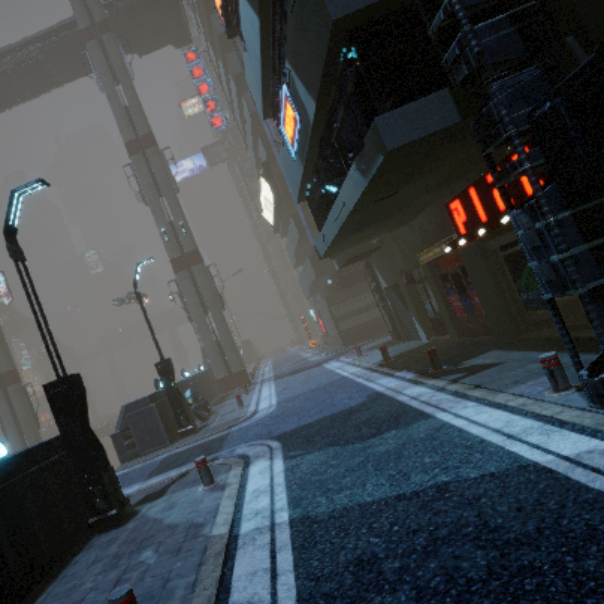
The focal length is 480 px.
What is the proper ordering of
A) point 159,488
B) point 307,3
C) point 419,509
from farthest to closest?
1. point 159,488
2. point 307,3
3. point 419,509

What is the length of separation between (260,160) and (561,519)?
35424mm

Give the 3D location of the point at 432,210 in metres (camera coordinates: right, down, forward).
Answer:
(3.47, -2.47, 13.92)

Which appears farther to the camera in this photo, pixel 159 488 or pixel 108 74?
pixel 108 74

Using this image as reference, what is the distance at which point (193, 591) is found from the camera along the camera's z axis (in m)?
4.92

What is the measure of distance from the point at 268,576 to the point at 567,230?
496 cm

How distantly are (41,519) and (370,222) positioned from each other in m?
10.1

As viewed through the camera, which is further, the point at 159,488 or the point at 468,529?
the point at 159,488

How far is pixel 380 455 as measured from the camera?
7398 mm

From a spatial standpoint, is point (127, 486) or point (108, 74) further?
point (108, 74)

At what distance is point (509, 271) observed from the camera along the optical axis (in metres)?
12.2

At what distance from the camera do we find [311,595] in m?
4.15

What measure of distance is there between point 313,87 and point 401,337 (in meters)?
15.0

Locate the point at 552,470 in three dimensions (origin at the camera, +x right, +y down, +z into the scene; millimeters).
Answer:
(2454, 1694, 5100)

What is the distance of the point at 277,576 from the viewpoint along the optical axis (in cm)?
468

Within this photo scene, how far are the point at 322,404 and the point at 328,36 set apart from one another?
366 inches

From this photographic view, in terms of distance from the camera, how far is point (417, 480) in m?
5.95

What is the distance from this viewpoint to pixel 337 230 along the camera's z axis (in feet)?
38.6

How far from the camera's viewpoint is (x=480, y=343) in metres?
14.0

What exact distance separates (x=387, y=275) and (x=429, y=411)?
1188cm

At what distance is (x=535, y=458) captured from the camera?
18.1ft

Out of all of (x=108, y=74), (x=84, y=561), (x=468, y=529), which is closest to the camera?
(x=468, y=529)

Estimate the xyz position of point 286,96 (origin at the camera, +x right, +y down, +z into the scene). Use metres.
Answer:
(-0.41, -4.55, 10.99)
